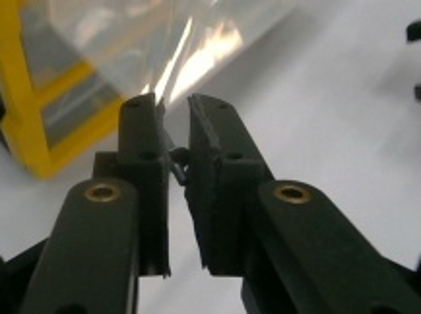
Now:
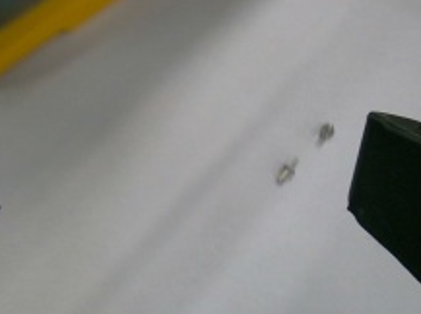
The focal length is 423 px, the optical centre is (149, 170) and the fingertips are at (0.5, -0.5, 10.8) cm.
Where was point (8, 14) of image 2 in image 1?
[65, 130]
